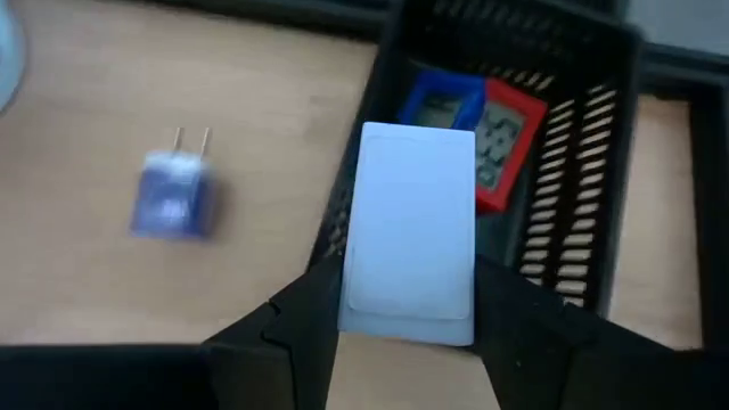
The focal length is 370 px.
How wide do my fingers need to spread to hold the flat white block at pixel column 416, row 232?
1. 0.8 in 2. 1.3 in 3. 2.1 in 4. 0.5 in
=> 2
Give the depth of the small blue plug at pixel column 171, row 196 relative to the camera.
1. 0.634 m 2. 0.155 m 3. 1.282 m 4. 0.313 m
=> 2
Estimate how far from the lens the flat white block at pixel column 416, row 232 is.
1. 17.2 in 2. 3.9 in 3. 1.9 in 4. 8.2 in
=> 2
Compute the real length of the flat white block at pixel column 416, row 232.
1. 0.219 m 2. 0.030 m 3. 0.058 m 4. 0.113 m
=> 3
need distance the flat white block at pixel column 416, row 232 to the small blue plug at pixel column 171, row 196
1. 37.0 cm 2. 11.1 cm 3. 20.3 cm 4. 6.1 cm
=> 2
